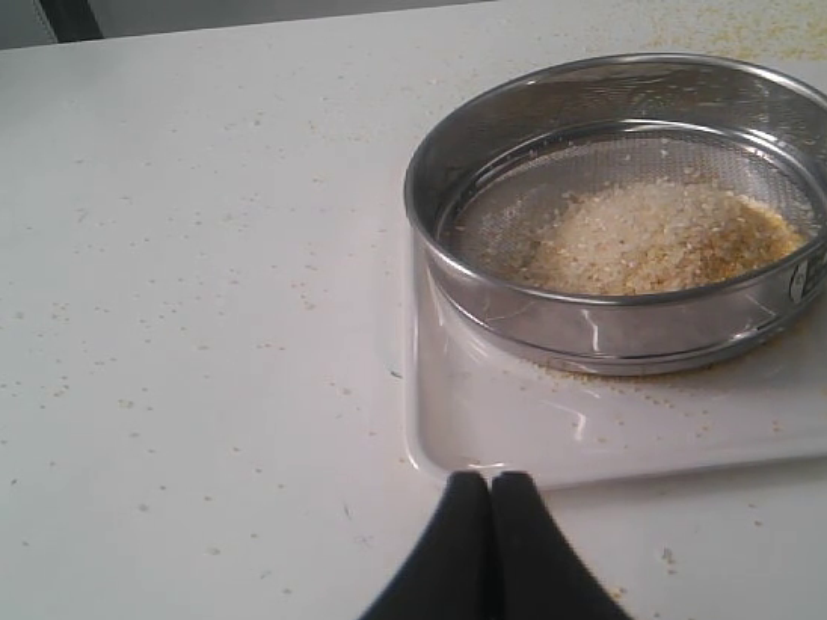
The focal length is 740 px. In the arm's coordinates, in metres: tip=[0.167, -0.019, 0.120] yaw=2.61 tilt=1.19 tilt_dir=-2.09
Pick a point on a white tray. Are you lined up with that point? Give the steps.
White tray: pixel (646, 423)
Where the gripper would land if it went straight down: below the image
Offset right in the image ≈ 0.062 m
Offset up in the image ≈ 0.129 m
Image right, in the arm's axes = (cos(yaw), sin(yaw)) = (cos(2.61), sin(2.61)) = (-0.862, 0.507)
Image up, in the arm's axes = (-sin(yaw), cos(yaw)) = (-0.507, -0.862)
Move = offset right × image right + offset up × image up = 0.062 × (-0.862, 0.507) + 0.129 × (-0.507, -0.862) = (-0.119, -0.080) m
Target = tip + move = (0.167, -0.019) + (-0.119, -0.080) = (0.048, -0.099) m
Length of the move = √((-0.119)² + (-0.080)²) = 0.143 m
Lined up (within 0.02 m)? 0.143 ≥ 0.02, so no
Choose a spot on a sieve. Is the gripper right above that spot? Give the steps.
Sieve: pixel (631, 326)
Where the gripper would land if it went straight down: below the image
Offset right in the image ≈ 0.054 m
Offset up in the image ≈ 0.142 m
Image right, in the arm's axes = (cos(yaw), sin(yaw)) = (cos(2.61), sin(2.61)) = (-0.862, 0.507)
Image up, in the arm's axes = (-sin(yaw), cos(yaw)) = (-0.507, -0.862)
Move = offset right × image right + offset up × image up = 0.054 × (-0.862, 0.507) + 0.142 × (-0.507, -0.862) = (-0.119, -0.095) m
Target = tip + move = (0.167, -0.019) + (-0.119, -0.095) = (0.048, -0.114) m
Length of the move = √((-0.119)² + (-0.095)²) = 0.152 m
Lined up (within 0.02 m)? 0.152 ≥ 0.02, so no
